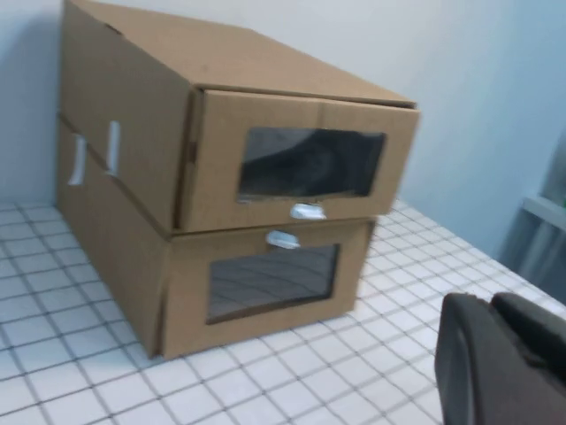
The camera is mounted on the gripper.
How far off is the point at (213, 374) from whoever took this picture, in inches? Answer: 20.8 in
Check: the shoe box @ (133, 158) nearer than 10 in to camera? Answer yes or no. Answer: no
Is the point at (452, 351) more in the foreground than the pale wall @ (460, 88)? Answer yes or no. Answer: yes
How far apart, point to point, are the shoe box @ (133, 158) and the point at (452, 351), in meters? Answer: 0.457 m
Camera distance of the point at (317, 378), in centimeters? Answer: 55.3 cm
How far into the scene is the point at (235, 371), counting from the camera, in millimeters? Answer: 537 mm
